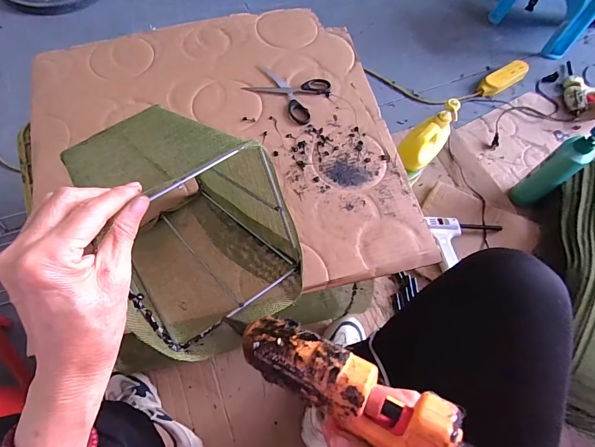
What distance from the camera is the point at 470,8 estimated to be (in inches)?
54.47

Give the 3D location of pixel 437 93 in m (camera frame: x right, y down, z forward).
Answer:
(0.434, -0.407, 1.176)

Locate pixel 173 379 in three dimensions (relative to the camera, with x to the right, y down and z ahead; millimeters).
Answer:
(-256, 321, 709)

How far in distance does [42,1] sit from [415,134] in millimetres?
1332

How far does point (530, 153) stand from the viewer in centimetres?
108.6

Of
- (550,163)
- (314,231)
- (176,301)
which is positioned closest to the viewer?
(176,301)

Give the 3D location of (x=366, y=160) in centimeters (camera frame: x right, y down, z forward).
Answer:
(10.8, -10.0, 58.5)

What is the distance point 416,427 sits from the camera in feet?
0.748

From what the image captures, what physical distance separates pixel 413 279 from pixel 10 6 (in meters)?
1.565

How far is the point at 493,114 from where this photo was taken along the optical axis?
1134 millimetres

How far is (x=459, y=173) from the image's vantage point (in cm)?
100.4

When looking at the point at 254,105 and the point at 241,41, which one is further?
the point at 241,41

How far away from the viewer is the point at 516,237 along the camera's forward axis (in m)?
0.925

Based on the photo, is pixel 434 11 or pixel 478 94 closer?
pixel 478 94

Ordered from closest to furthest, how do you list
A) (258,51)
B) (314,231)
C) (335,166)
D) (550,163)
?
(314,231) → (335,166) → (258,51) → (550,163)

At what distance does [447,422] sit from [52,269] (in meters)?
0.243

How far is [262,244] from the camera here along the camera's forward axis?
0.387 m

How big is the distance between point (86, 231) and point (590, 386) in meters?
0.845

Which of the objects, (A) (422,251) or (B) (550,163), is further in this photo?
(B) (550,163)

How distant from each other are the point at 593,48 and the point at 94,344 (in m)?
1.704

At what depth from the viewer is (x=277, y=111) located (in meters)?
0.607

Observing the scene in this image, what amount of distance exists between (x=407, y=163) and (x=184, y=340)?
655 mm

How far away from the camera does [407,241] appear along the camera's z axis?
52.5cm
